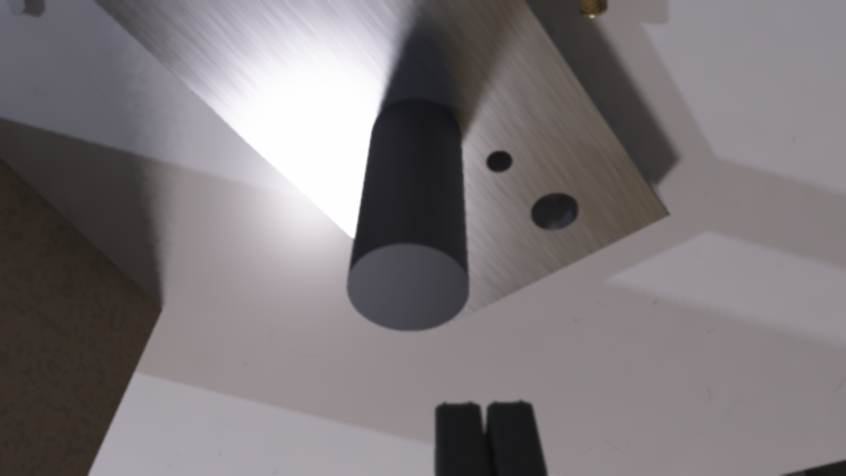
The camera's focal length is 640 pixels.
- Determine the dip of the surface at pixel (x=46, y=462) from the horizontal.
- Approximately 90°
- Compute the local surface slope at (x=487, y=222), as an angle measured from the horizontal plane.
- Approximately 0°
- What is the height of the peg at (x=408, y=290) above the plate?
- Approximately 6.7 cm
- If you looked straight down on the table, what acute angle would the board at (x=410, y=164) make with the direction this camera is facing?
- Approximately 39°
